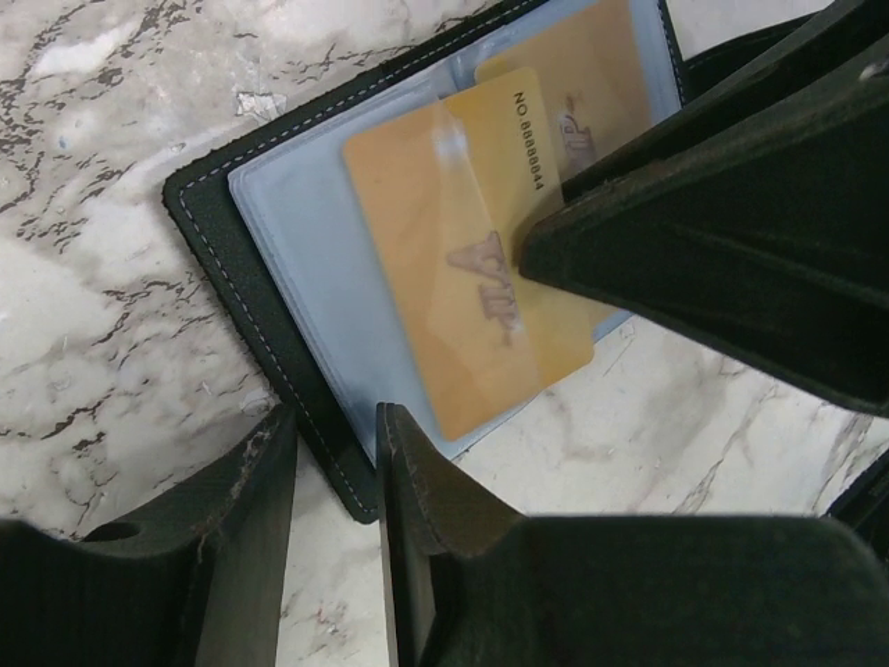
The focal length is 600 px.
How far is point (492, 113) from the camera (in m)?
0.147
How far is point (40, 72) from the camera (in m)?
0.114
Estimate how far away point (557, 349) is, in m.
0.172
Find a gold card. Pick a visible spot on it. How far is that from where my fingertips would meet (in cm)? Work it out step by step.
Where the fingertips would meet: at (339, 417), depth ≈ 14.9 cm
Gold card: at (454, 170), depth ≈ 14.8 cm
Ahead = object depth − fingertip depth = 14.8 − 14.9 = -0.1 cm
Right of the fingertips ≈ 2.8 cm
Down from the fingertips ≈ -6.1 cm
Distance = √(ahead² + right² + down²) = √((-0.1)² + 2.8² + (-6.1)²) = 6.7 cm
